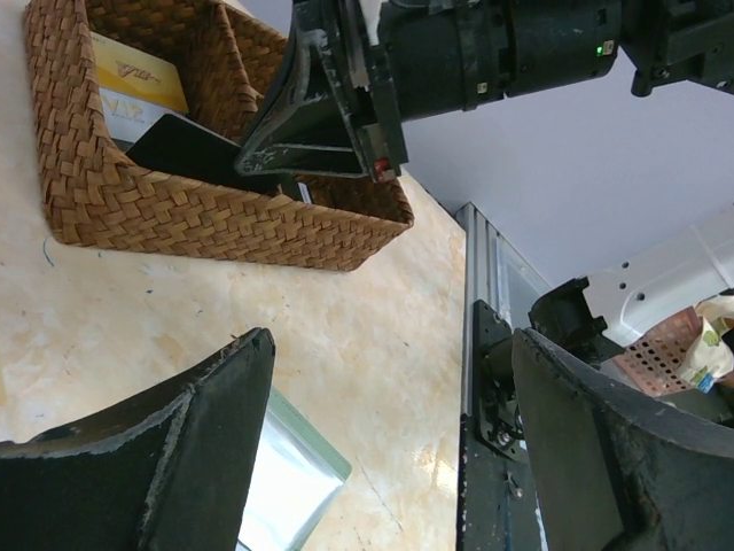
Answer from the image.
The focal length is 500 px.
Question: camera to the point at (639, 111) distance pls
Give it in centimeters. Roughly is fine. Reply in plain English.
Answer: Looks like 65 centimeters.

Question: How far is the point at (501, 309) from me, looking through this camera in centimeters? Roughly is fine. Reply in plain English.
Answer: It's roughly 68 centimeters from the lens.

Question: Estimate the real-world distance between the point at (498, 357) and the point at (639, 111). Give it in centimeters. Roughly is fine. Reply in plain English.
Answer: Roughly 40 centimeters in a straight line.

